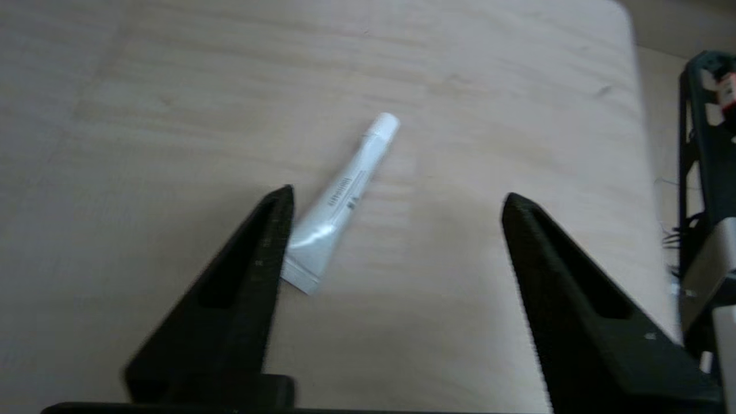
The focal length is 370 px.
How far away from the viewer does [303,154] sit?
14.5 centimetres

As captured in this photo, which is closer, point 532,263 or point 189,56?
point 532,263

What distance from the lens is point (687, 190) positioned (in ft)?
1.284

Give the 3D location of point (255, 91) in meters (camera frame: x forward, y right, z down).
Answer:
(0.151, -0.046, -0.050)

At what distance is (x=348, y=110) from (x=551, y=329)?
0.360 ft

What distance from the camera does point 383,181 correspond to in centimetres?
14.5

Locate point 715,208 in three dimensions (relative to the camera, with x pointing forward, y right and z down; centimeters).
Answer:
(36.5, 33.9, -0.6)

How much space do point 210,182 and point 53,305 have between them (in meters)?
0.060

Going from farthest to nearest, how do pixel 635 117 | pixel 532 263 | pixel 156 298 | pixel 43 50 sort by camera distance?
pixel 635 117, pixel 43 50, pixel 156 298, pixel 532 263

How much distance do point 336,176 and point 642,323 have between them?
0.338 feet

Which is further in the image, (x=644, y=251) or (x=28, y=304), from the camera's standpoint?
(x=644, y=251)

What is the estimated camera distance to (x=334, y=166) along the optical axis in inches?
5.71

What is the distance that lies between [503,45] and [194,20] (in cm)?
14.1

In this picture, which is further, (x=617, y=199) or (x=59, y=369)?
(x=617, y=199)

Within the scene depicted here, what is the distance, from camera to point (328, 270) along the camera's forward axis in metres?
0.130

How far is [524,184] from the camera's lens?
15.4 centimetres

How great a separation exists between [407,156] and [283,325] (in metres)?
0.079

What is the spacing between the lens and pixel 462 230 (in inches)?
5.63

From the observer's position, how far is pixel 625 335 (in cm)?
6.9

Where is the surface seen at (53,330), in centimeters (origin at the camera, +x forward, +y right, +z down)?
(11.3, -9.6, 3.5)

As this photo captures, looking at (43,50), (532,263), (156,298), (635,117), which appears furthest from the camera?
(635,117)

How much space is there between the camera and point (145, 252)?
0.410 feet

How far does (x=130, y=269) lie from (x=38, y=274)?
0.027 m
